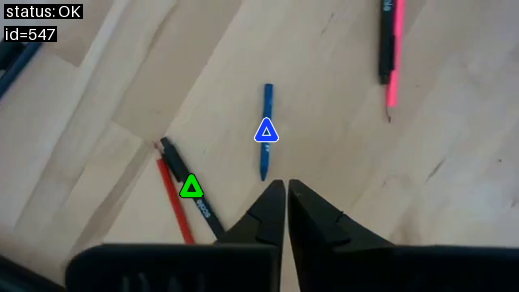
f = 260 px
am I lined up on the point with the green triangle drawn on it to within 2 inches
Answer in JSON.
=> {"result": false}
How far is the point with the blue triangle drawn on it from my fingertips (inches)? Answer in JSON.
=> {"result_in": 5.3}
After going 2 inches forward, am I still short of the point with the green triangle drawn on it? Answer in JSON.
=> {"result": true}
